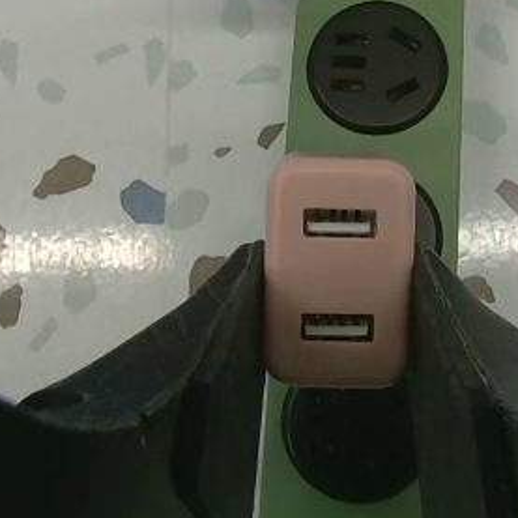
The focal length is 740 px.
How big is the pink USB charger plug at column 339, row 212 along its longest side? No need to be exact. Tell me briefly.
That's around 0.04 m.

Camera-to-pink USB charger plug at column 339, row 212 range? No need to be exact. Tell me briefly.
Close to 0.13 m.

